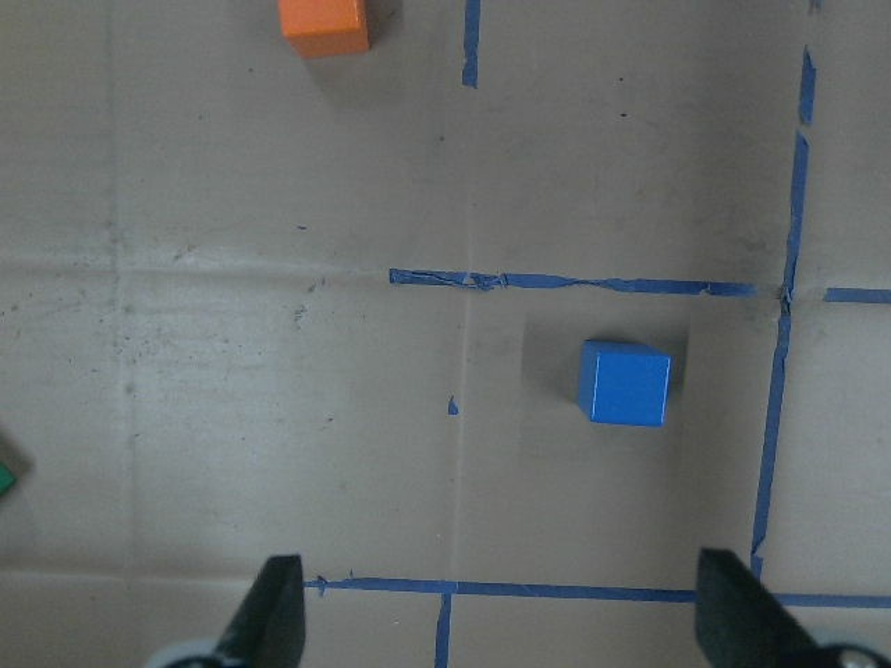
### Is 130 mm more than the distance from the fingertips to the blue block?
no

